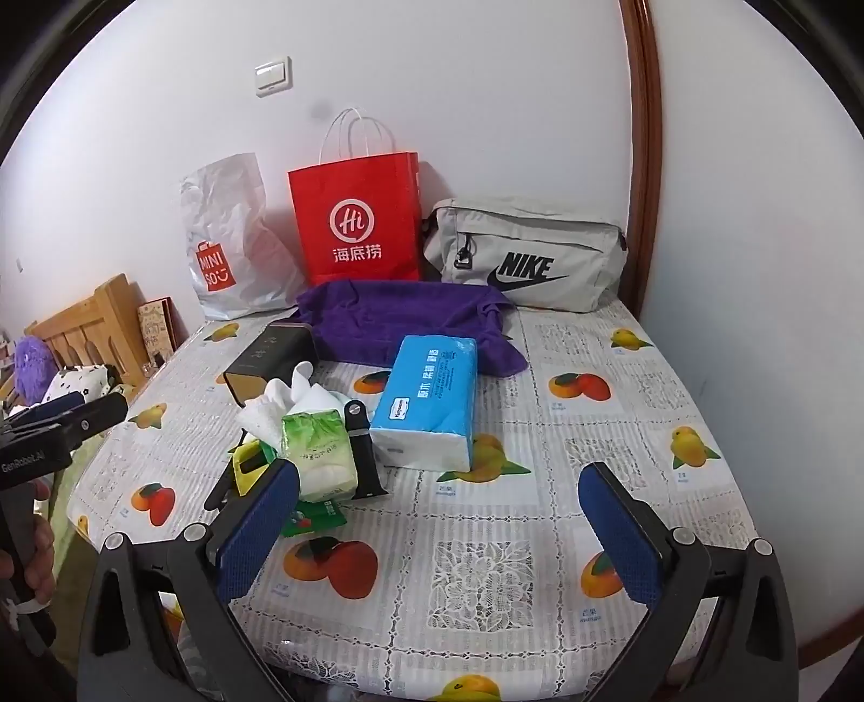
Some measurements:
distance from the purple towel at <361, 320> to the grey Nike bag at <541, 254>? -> 32.8 cm
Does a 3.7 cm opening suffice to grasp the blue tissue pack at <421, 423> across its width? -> no
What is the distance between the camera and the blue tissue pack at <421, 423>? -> 28.7 cm
